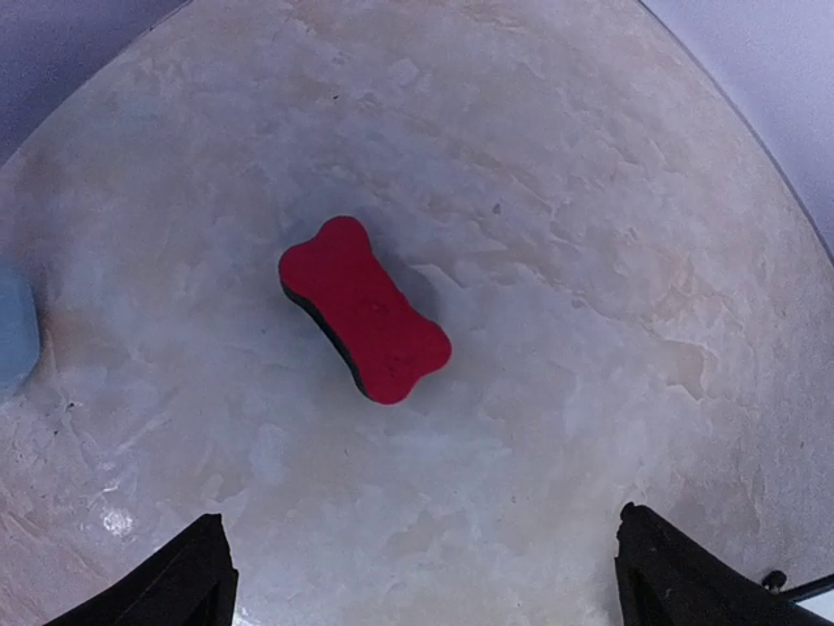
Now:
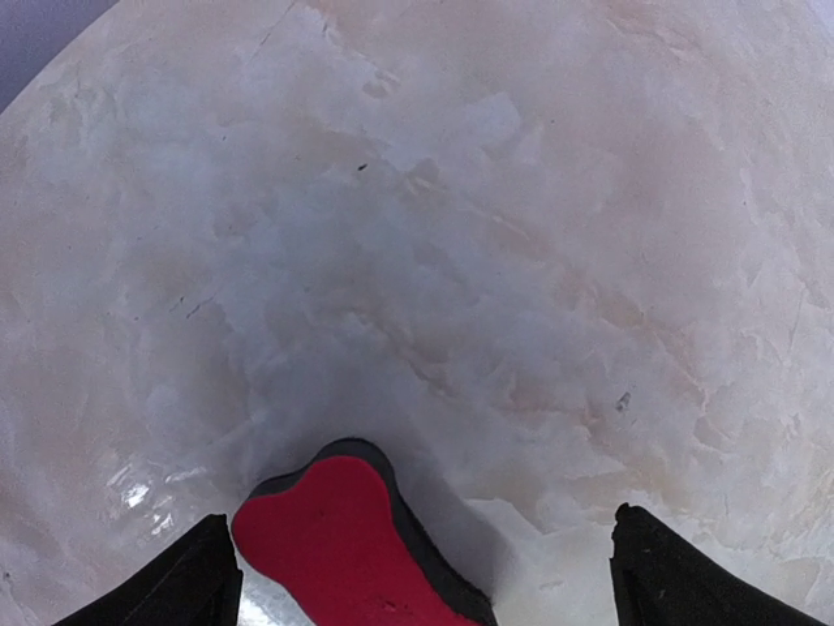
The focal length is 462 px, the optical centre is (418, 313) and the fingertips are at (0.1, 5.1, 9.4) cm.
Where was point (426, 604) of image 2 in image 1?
[397, 303]
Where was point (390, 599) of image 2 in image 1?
[374, 301]
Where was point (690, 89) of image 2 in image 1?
[520, 47]
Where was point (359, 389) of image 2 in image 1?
[343, 204]
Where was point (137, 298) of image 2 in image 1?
[207, 170]
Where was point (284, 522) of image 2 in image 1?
[310, 257]
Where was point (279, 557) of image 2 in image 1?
[307, 280]
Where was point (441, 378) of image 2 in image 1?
[387, 196]
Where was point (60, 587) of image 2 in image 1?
[125, 394]
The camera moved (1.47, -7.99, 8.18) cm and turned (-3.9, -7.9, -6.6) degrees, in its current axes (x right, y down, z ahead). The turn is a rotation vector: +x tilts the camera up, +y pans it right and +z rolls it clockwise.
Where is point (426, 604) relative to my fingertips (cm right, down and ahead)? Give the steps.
In image 1: (397, 303)
Lens distortion: too large to triangulate
Depth by eye ≈ 8.9 cm
Right of the camera ≈ 0.2 cm
Down from the camera ≈ 6.5 cm
From the fingertips = (right, down, depth) - fingertips = (0.2, 6.5, 8.9) - (0.1, 5.1, 9.4) = (0.1, 1.4, -0.5) cm
Is that point where the fingertips would close? maybe
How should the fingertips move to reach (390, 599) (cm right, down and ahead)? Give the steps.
In image 1: (374, 301)
Lens distortion: too large to triangulate
Depth by eye ≈ 8.9 cm
Right of the camera ≈ -0.6 cm
Down from the camera ≈ 6.3 cm
From the fingertips = (right, down, depth) - fingertips = (-0.6, 6.3, 8.9) - (0.1, 5.1, 9.4) = (-0.7, 1.2, -0.5) cm
Is that point where the fingertips would close? yes
